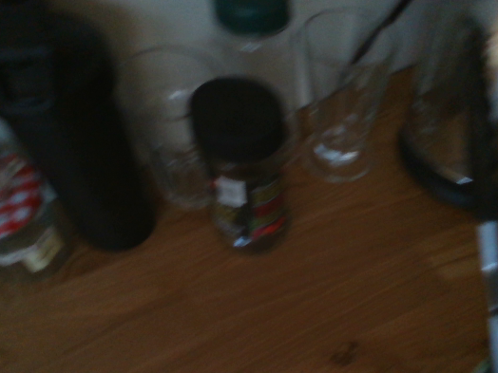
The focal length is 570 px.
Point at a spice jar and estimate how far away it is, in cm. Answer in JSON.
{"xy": [239, 128], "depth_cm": 35.3}
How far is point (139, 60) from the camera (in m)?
0.469
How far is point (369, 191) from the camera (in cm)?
52.8
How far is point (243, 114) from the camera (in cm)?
35.9
